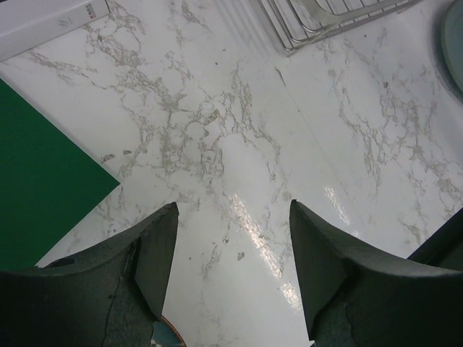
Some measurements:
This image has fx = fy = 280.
The remaining forward travel before the fingers are even with the dish rack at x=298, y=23 is 0.340 m.
Measured against the claw, the dish rack lies right.
Relative to the end effector, the marble at x=176, y=92 falls on the left.
To be level with the marble at x=176, y=92, the gripper must still advance 0.207 m.
